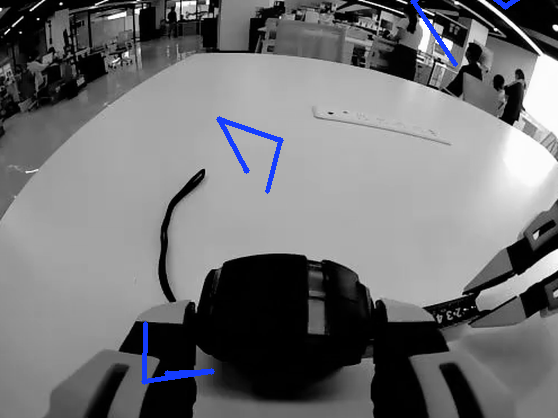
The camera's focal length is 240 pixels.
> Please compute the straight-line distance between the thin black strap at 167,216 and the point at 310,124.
approx. 254 mm
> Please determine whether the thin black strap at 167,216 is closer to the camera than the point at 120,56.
yes
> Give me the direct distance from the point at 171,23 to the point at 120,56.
approx. 1666 mm
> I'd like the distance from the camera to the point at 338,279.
approx. 94 mm
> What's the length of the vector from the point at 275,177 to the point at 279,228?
approx. 69 mm
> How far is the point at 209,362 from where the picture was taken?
approx. 124 mm
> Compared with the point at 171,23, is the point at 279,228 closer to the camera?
yes
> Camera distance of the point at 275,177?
approx. 253 mm
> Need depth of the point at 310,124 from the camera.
approx. 350 mm
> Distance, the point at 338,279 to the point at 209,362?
approx. 101 mm
